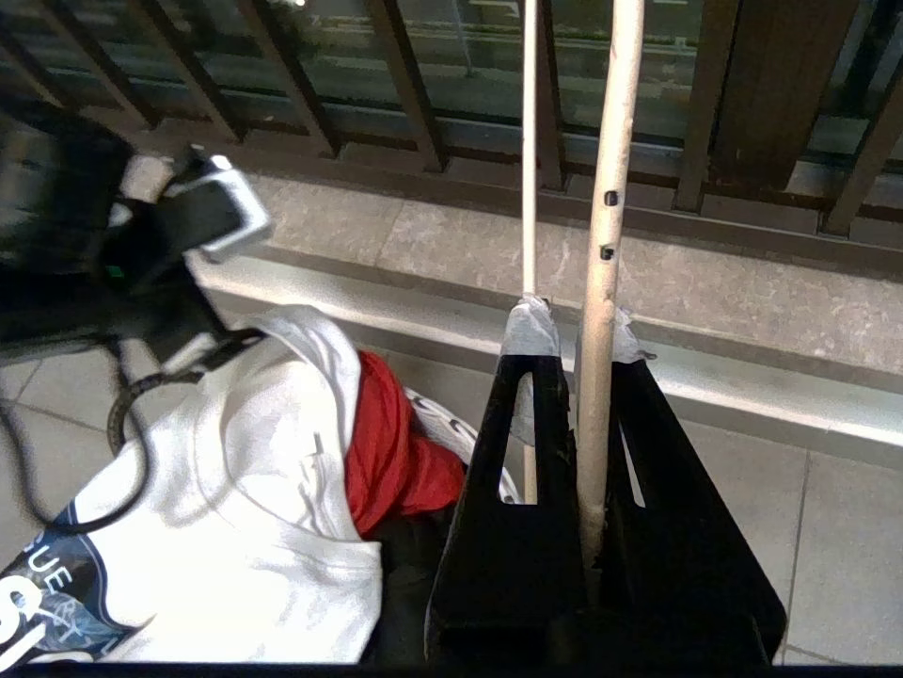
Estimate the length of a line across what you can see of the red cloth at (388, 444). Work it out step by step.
Actual size ≈ 12.8 cm
Edges: (361, 372), (415, 512)
Apparent size = √((415 − 361)² + (512 − 372)²) = 150 px
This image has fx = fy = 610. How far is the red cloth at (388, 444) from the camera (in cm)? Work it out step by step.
Distance = focal length × actual size ÷ apparent size = 610 × 12.8 ÷ 150 = 52.1 cm
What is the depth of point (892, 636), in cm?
67.5
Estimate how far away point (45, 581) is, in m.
0.41
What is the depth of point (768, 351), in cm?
56.1
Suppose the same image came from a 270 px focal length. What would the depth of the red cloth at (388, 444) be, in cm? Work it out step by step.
Distance = focal length × actual size ÷ apparent size = 270 × 12.8 ÷ 150 = 23.0 cm
